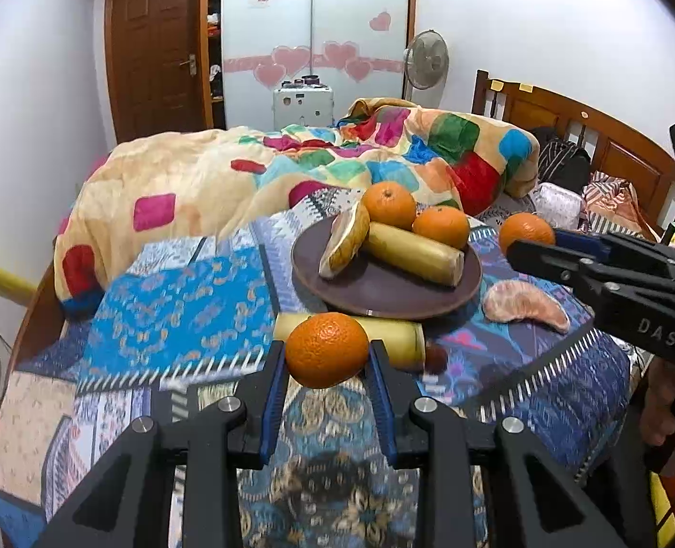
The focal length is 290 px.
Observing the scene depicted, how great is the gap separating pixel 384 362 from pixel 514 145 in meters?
0.72

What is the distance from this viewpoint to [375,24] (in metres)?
1.55

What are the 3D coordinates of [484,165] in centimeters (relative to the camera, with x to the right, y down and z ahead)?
(35.8, -26.4, 61.6)

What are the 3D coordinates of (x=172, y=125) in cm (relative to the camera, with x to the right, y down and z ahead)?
(-138.5, -126.1, 196.7)

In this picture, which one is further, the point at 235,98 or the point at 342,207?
the point at 235,98

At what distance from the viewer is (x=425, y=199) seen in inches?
23.42

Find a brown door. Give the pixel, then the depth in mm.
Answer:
(156, 57), 1541 mm

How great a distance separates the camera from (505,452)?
0.181 ft

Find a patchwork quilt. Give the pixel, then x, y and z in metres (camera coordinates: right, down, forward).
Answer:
(280, 177), at (-0.100, -0.173, 0.499)

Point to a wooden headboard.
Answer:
(590, 125)

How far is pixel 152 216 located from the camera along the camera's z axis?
0.46 metres

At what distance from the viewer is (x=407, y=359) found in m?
0.19

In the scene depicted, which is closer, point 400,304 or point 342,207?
point 400,304

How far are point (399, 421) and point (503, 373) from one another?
0.556ft

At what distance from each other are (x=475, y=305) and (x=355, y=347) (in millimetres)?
200

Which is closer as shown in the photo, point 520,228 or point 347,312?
point 520,228

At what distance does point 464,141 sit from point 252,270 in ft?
2.15

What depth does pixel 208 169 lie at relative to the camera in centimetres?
55.7

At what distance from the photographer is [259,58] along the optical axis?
150.6 cm

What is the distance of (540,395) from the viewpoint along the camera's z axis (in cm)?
17.5
